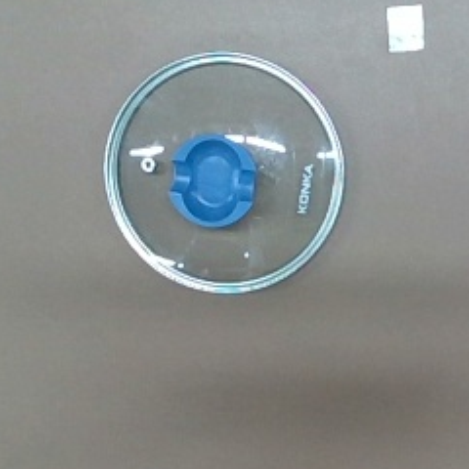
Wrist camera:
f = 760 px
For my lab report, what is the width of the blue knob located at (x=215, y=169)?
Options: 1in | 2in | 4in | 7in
2in
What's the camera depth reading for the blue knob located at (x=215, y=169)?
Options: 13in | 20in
20in
